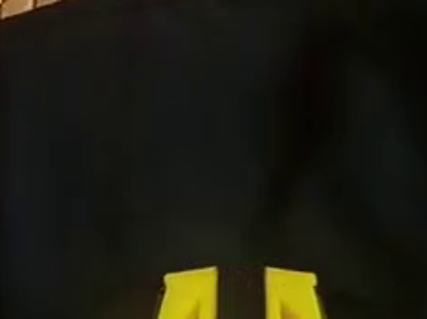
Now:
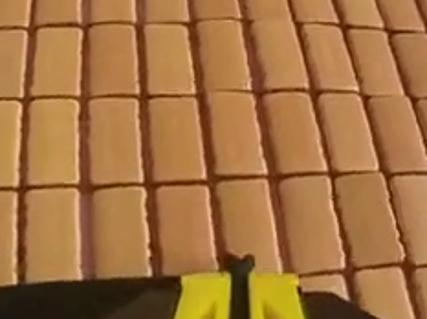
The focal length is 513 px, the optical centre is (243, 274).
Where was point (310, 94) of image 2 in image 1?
out of view
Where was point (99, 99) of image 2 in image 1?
out of view
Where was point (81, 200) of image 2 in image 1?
out of view
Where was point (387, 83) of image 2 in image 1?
out of view
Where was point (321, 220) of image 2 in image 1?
out of view
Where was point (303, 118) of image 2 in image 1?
out of view
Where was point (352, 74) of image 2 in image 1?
out of view
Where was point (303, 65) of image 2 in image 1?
out of view
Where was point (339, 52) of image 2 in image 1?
out of view
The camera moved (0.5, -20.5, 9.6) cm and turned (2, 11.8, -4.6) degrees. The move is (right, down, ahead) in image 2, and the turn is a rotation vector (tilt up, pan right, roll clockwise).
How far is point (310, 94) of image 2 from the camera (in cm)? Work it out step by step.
Same point in image 1: out of view, so can't triangulate
Depth ≈ 19.4 cm
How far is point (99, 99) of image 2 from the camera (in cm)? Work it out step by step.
Same point in image 1: out of view, so can't triangulate
Depth ≈ 17.9 cm
